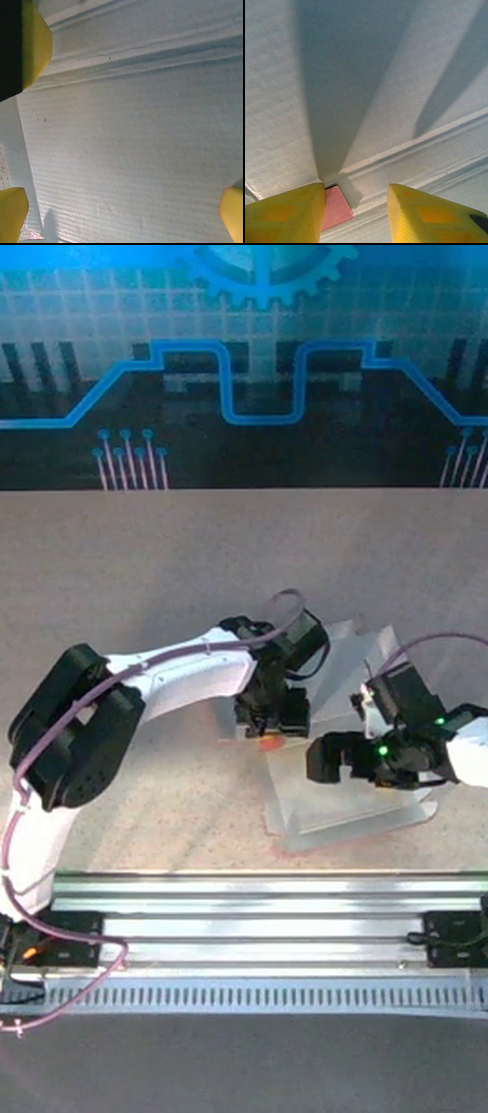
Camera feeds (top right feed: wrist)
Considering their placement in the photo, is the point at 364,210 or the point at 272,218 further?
the point at 364,210

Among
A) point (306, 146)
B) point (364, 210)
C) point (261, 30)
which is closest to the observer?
point (261, 30)

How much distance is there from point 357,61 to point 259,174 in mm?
62

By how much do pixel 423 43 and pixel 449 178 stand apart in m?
0.07

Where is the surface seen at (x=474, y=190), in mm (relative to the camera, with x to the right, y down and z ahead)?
(64, 41, 120)

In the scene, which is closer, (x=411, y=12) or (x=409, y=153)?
(x=411, y=12)

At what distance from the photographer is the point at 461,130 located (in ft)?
0.33

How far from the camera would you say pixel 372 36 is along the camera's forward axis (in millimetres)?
71

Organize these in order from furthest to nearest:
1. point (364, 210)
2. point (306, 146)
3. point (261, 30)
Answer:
1. point (364, 210)
2. point (306, 146)
3. point (261, 30)

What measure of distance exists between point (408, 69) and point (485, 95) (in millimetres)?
42

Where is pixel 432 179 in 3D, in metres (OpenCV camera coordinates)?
(0.035, 0.031, 0.108)

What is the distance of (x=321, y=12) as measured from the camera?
0.06 meters

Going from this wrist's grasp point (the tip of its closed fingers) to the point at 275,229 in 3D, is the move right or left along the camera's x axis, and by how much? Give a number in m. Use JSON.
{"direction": "left", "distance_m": 0.022}

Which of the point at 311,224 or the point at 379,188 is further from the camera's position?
the point at 379,188

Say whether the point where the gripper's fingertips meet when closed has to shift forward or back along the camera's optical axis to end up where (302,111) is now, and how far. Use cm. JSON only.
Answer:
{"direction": "back", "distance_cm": 1.8}

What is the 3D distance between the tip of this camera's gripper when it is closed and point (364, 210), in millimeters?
18

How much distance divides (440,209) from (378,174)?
34 mm

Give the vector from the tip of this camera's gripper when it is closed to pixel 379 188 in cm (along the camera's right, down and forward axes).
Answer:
(1.2, 0.0, 0.8)

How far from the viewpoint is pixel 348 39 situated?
0.07m

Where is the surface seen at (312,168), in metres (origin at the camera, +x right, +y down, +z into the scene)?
(-0.024, 0.021, 0.087)

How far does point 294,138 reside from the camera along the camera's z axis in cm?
7.9

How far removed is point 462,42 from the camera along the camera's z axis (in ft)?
0.27

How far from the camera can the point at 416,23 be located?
7.4cm

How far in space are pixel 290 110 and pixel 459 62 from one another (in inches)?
2.82

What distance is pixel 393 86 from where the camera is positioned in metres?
0.08

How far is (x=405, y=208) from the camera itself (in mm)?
67

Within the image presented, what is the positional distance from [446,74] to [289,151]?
7.3 cm
